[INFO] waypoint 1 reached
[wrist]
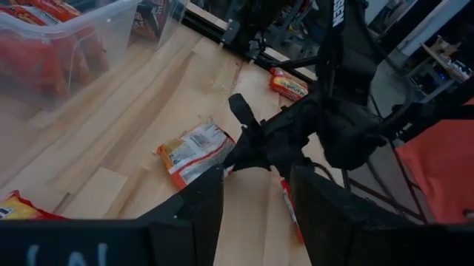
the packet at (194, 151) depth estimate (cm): 39.3
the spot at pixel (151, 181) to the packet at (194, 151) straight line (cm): 8.0
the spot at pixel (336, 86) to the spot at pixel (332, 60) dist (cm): 3.3
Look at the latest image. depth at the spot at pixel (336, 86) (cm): 31.6
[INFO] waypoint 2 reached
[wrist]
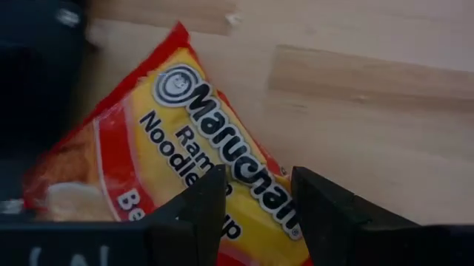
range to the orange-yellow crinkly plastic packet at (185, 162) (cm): 11.3
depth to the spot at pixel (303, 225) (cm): 8.9
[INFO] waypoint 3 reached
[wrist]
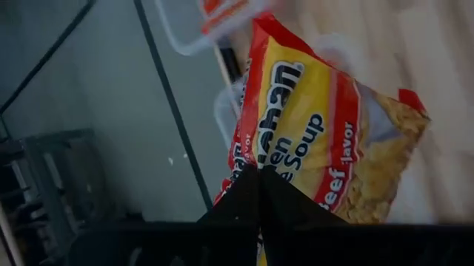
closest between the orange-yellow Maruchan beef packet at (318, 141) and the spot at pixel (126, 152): orange-yellow Maruchan beef packet at (318, 141)
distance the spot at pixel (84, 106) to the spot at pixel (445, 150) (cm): 275.2
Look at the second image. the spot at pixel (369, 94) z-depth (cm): 12.6
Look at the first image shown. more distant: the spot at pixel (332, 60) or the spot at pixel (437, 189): spot at pixel (437, 189)
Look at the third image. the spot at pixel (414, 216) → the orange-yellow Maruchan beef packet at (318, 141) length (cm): 34.5
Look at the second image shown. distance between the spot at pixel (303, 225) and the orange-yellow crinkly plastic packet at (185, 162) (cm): 5.8
